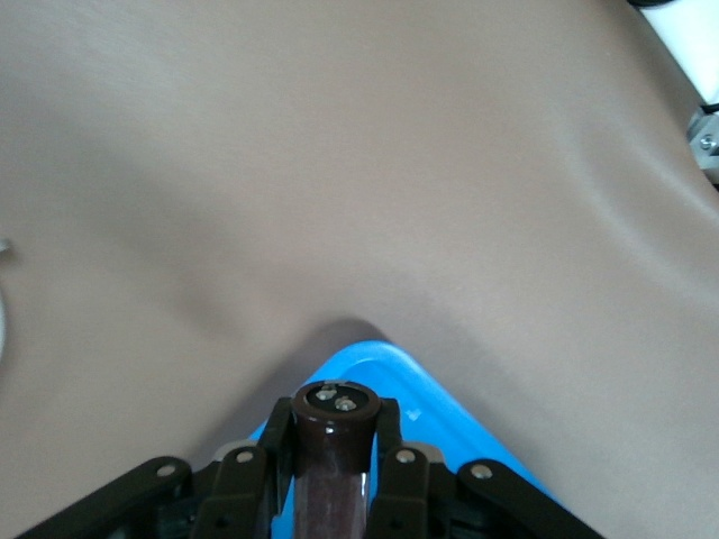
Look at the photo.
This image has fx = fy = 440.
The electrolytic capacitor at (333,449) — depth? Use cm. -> Approximately 13.4 cm.
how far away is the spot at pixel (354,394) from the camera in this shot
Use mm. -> Approximately 151 mm.
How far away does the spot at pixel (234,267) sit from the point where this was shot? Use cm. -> Approximately 29.0 cm.
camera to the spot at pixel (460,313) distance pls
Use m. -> Approximately 0.327 m.
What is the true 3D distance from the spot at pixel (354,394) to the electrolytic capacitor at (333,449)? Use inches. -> Approximately 0.9 in.
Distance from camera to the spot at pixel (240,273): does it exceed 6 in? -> Yes.
